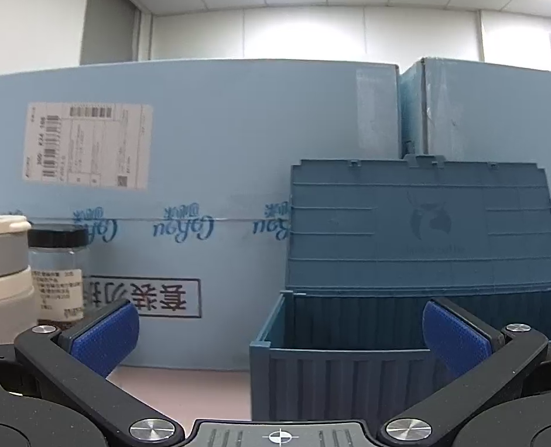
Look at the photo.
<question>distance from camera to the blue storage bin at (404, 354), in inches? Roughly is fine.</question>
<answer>Its depth is about 7 in.</answer>
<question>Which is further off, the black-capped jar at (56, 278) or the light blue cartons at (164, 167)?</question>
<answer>The more distant is the light blue cartons.</answer>
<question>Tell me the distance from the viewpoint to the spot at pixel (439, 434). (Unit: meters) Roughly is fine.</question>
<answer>Depth: 0.06 m.</answer>
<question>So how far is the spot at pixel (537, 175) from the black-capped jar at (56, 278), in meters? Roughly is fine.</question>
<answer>The distance is about 0.37 m.</answer>
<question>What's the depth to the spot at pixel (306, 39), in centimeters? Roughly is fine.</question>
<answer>384 cm, roughly.</answer>
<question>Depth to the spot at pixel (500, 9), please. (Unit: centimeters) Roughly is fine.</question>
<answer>The camera is 347 cm from the spot at pixel (500, 9).</answer>
